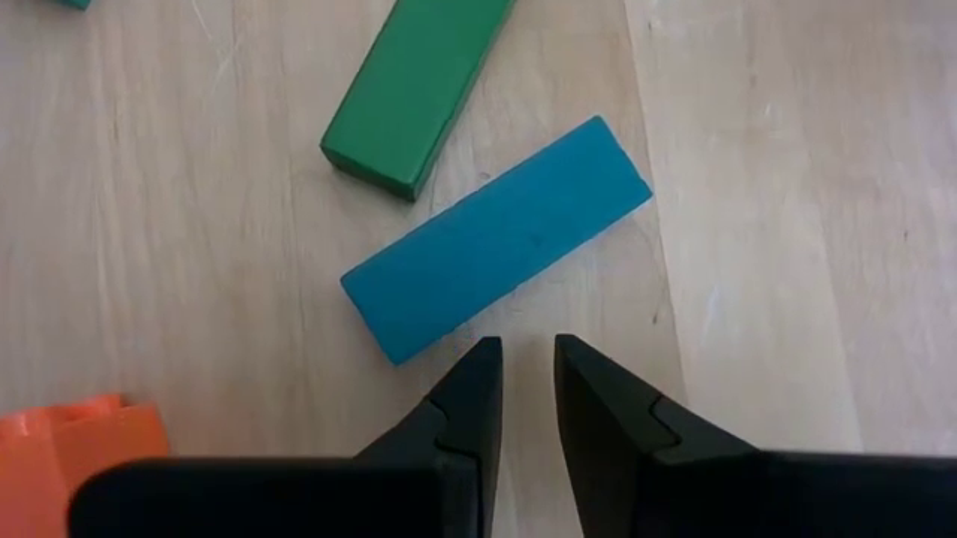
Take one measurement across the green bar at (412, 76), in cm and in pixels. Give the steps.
Actual span ≈ 2.5 cm
Edges: (367, 54), (465, 103)
Apparent span = sqrt((465 - 367)^2 + (103 - 54)^2) = 110 px
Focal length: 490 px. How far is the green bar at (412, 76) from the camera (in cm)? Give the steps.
Depth = focal length * actual span / apparent span = 490 * 2.5 / 110 = 11.1 cm
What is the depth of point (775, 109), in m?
0.135
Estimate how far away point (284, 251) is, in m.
0.118
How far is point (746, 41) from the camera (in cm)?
13.6
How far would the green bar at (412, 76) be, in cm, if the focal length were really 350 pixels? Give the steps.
Depth = focal length * actual span / apparent span = 350 * 2.5 / 110 = 8.0 cm
